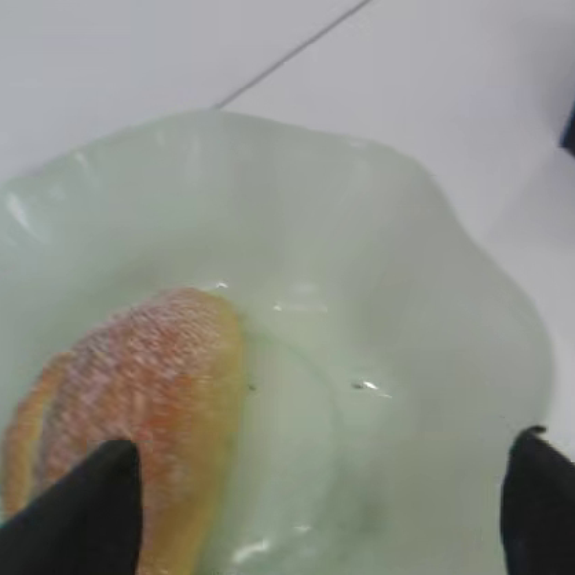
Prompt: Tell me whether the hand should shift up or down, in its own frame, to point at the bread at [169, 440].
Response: down

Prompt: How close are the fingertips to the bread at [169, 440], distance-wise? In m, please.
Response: approx. 0.081 m

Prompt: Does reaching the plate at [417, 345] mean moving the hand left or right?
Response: right

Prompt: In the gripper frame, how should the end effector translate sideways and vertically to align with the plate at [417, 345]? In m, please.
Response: right: 0.037 m, down: 0.029 m

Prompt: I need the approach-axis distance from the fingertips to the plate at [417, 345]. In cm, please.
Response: approx. 12.5 cm

